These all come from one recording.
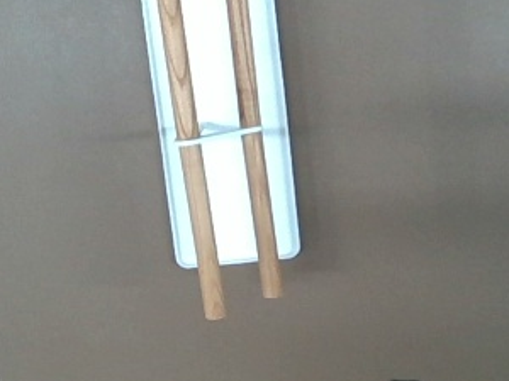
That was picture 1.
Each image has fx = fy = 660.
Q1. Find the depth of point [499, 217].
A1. 22 inches

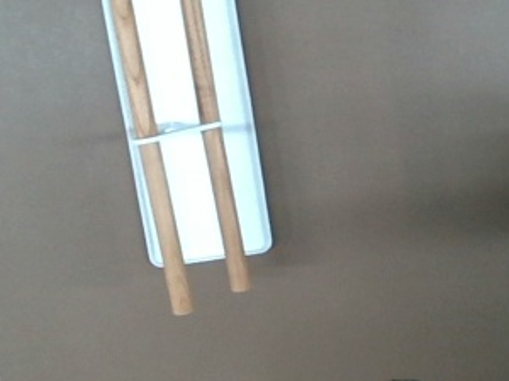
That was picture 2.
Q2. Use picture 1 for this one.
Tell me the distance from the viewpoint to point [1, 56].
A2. 21 inches

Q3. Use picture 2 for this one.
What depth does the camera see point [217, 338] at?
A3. 23 inches

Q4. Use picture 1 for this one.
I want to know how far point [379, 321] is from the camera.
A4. 23 inches

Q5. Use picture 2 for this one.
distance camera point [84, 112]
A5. 22 inches

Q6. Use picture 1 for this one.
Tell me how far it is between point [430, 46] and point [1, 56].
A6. 14 inches

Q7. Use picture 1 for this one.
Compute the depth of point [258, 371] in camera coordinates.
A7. 23 inches

